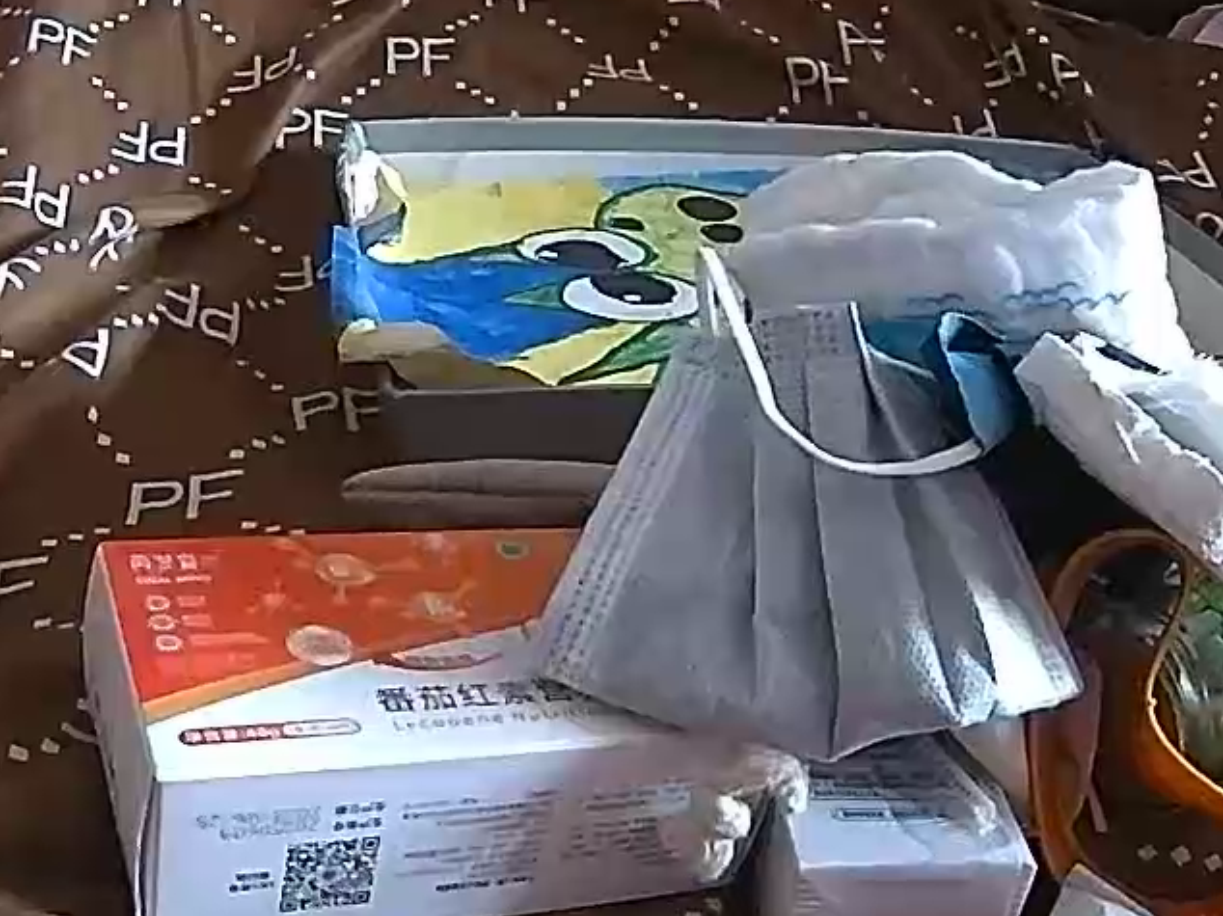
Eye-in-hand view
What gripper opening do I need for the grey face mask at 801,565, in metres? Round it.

0.11 metres

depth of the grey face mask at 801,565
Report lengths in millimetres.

275 millimetres

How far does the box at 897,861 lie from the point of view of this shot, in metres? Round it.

0.28 metres

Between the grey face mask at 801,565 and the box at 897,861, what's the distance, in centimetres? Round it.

6 centimetres

